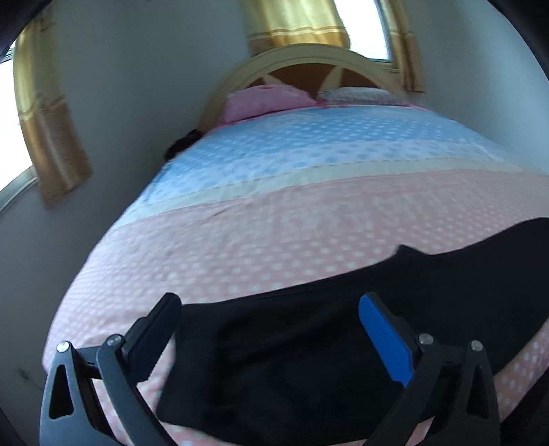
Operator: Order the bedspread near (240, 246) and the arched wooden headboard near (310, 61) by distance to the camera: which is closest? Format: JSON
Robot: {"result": "bedspread"}
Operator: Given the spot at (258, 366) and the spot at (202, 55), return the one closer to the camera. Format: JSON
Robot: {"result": "spot at (258, 366)"}
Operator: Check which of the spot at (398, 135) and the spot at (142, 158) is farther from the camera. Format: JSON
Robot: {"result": "spot at (142, 158)"}
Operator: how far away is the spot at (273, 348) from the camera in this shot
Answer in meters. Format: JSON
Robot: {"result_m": 0.157}
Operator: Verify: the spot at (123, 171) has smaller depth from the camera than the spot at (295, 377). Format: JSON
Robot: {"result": false}
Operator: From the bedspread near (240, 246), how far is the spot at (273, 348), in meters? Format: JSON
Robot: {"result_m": 0.160}
